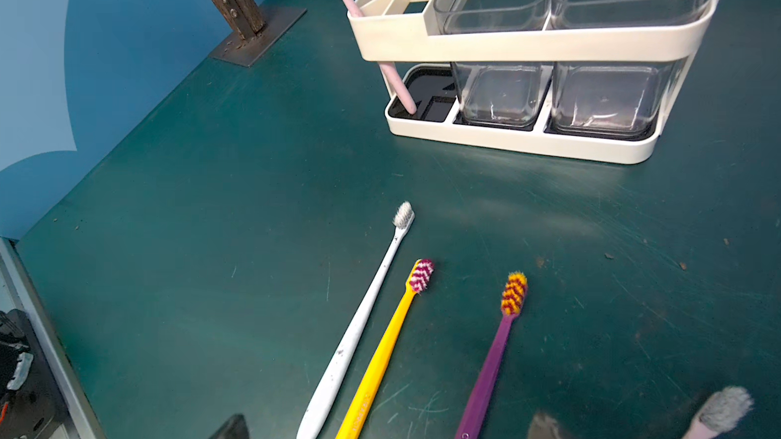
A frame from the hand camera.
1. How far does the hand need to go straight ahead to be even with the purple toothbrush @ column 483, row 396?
0.08 meters
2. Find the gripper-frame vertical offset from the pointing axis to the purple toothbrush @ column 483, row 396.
0.08 meters down
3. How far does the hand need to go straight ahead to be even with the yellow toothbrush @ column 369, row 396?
0.09 meters
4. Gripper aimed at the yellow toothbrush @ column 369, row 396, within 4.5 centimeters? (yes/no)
no
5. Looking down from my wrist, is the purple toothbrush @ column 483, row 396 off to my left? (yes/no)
no
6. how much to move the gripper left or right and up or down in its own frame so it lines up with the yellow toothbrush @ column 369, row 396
0.01 meters left, then 0.09 meters down
